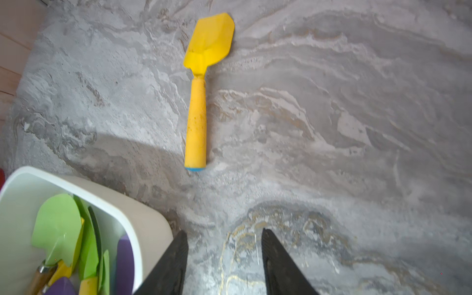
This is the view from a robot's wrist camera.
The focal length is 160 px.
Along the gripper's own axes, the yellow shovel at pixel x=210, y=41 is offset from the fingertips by 2.1cm left, 10.4cm up and 17.0cm forward.
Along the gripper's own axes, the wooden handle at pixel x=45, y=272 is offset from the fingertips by 25.6cm left, 16.5cm down and 6.8cm forward.
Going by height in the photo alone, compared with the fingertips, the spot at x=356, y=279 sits lower.
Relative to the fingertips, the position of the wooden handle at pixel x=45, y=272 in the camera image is lower.
